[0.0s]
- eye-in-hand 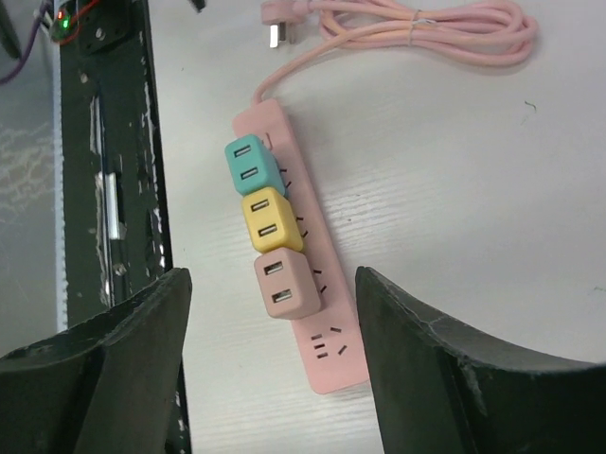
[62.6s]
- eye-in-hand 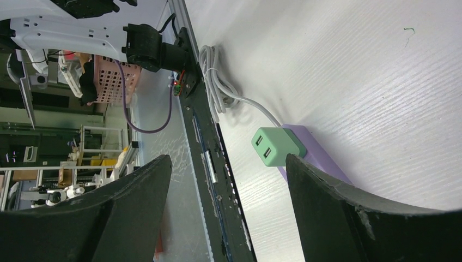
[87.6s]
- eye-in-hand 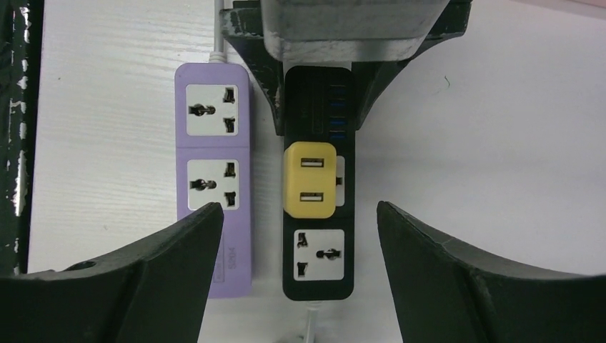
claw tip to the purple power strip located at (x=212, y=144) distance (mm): 87
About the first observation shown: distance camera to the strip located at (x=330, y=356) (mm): 272
